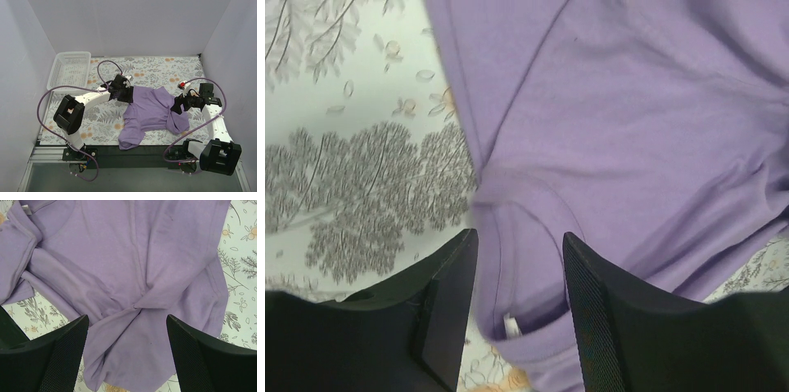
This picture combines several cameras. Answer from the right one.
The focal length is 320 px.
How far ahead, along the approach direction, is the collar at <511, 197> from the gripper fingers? I'd say 46mm.
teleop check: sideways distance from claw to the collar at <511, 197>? 4mm to the left, roughly.
